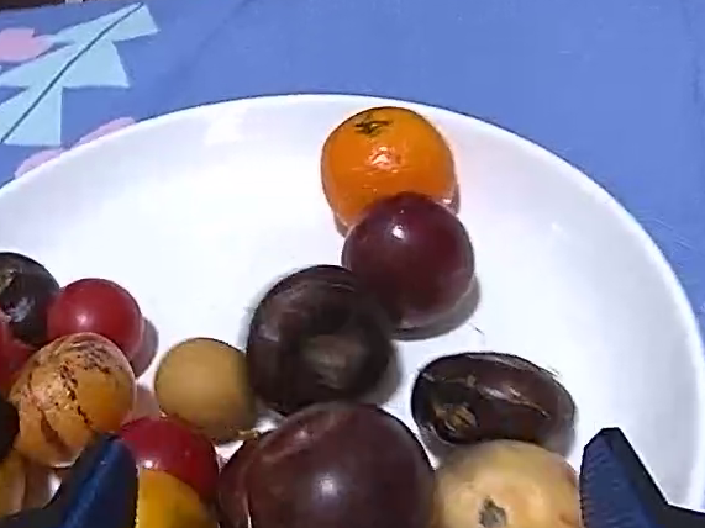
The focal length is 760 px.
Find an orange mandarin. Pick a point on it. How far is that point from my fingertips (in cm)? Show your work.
Where the fingertips would meet: at (368, 455), depth ≈ 12.9 cm
Orange mandarin: at (389, 160), depth ≈ 24.4 cm
Ahead = object depth − fingertip depth = 24.4 − 12.9 = 11.5 cm
Right of the fingertips ≈ 0.8 cm
Down from the fingertips ≈ -6.4 cm
Total distance = √(ahead² + right² + down²) = √(11.5² + 0.8² + (-6.4)²) = 13.2 cm
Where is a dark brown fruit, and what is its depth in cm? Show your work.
Position in the image: (321, 339)
Edge pixels: (244, 350), (389, 325)
Apparent span = √((389 − 244)² + (350 − 325)²) = 147 px
Real span ≈ 3.7 cm
Depth = focal length × real span ÷ apparent span = 760 × 3.7 ÷ 147 = 19.1 cm
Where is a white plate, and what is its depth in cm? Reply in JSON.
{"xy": [593, 294], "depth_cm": 21.9}
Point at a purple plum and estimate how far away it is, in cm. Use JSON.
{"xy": [410, 259], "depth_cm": 21.4}
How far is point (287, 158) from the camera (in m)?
0.29
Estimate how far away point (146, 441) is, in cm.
17.9
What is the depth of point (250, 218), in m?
0.28
